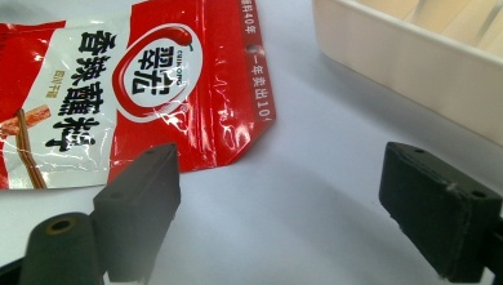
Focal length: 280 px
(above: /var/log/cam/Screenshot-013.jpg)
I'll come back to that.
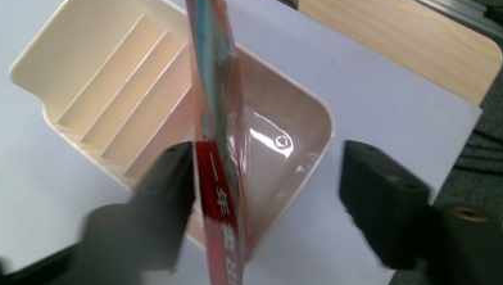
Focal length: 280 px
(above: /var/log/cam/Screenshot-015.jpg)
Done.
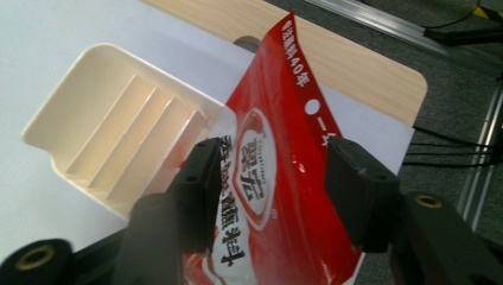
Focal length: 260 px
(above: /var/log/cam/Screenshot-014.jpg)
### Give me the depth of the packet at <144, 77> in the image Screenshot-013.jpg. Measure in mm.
183 mm

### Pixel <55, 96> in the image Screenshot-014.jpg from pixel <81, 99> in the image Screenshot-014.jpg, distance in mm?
23 mm

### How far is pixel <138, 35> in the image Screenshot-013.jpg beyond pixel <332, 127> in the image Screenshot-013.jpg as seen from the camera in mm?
59 mm

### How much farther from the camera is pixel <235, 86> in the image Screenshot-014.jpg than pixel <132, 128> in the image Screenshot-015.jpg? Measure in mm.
106 mm

